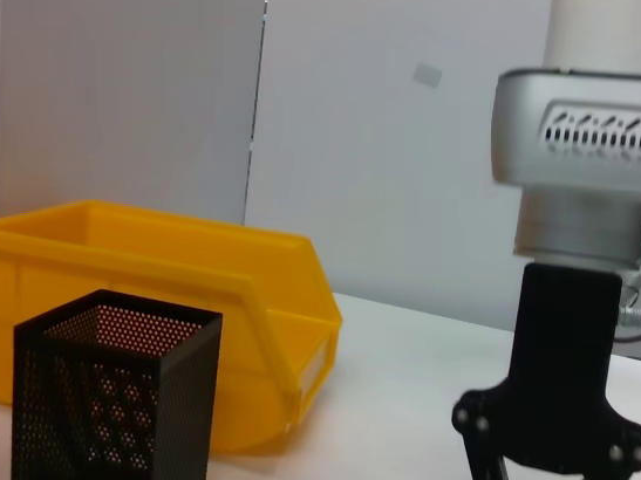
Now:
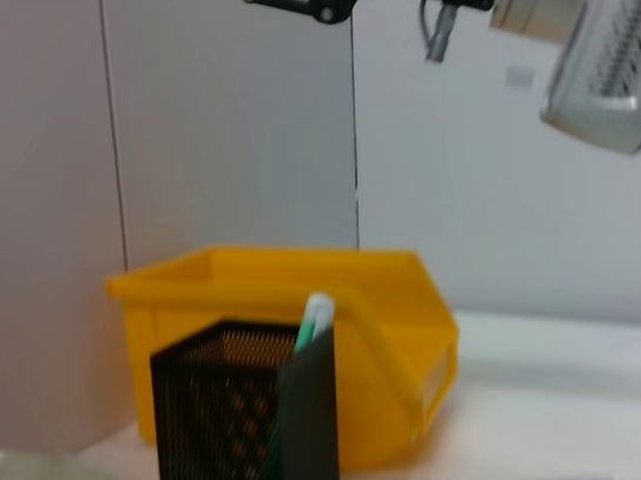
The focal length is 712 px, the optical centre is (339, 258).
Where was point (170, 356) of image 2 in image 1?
[37, 328]
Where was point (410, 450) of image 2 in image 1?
[280, 437]
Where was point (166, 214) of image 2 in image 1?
[43, 159]
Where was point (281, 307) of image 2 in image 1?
[165, 282]
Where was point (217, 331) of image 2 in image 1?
[91, 305]
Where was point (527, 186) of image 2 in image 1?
[420, 179]
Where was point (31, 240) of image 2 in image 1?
out of view
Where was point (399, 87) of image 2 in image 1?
[307, 58]
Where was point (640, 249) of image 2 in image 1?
[515, 255]
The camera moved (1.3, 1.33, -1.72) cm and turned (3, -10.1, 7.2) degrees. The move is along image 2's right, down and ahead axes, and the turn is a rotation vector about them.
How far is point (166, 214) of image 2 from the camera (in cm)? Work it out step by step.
In image 1: (43, 159)
Lens distortion: small
Without the rotation = (43, 159) rotated by (-3, 10.1, -7.2) degrees = (175, 229)
Shift in y = 229 − 214 = 15 px
Pixels from centre = 229 − 258 = -29 px
Depth = (focal length × move down − pixels from centre × move ahead) ÷ shift = (712 × 1.33 − (-29) × (-1.72)) ÷ 15 = (946.96 − 49.88) ÷ 15 = 897.08 ÷ 15 = 59.8 cm
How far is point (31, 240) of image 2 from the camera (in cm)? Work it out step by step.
In image 1: out of view, so can't triangulate
Estimated depth ≈ 47.2 cm
